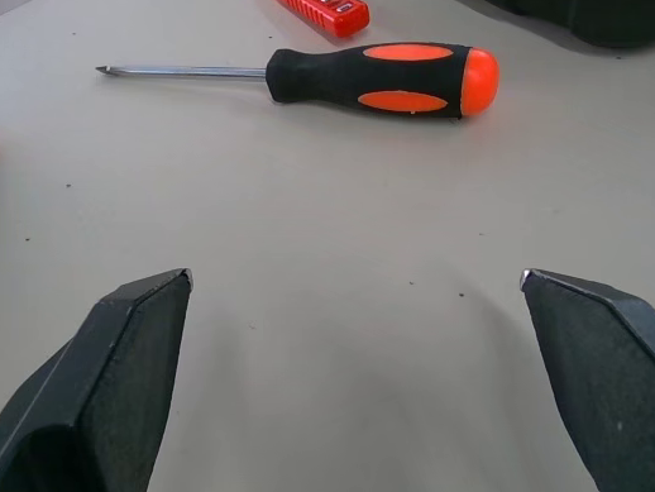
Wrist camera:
So how far away from us is the screwdriver at (368, 76) in this picture?

0.17 meters.

What's the depth to pixel (458, 447)?

0.11 meters.

Calculate the distance from pixel (344, 349) to pixel (331, 63).

0.11 meters.

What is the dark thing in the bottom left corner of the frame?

a gripper finger

Find the distance between pixel (314, 139) and the camera.

0.18 meters.

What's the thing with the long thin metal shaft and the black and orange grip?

It's a screwdriver.

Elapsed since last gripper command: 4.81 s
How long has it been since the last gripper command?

It has been 4.81 s since the last gripper command.

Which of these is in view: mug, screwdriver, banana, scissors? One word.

Screwdriver

